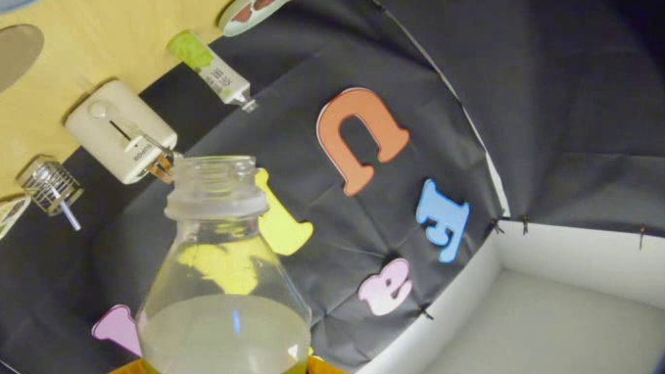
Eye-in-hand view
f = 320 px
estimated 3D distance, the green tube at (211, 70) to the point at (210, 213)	20.3in.
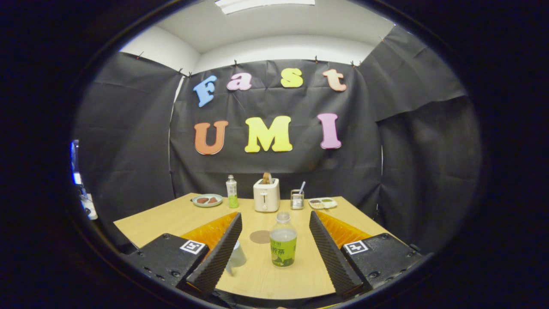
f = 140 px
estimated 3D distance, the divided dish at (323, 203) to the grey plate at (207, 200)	28.1in.
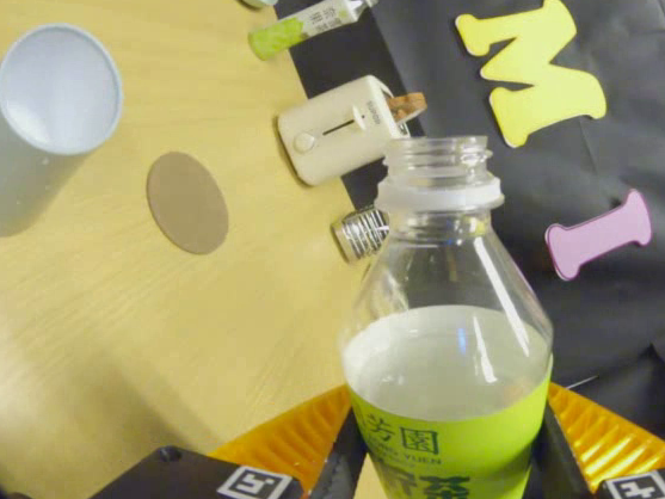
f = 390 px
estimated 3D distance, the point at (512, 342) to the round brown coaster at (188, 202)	13.6in.
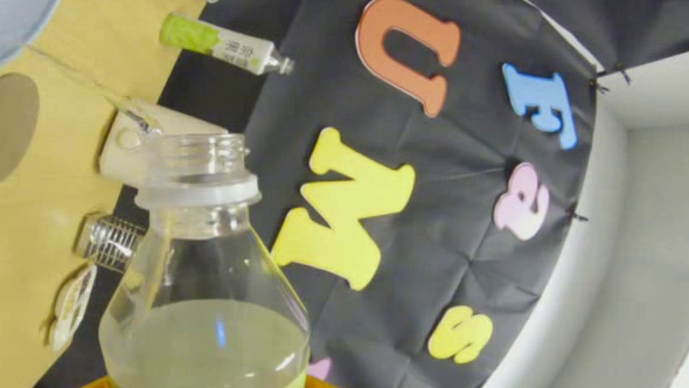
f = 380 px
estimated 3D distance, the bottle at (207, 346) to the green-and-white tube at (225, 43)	21.0in.
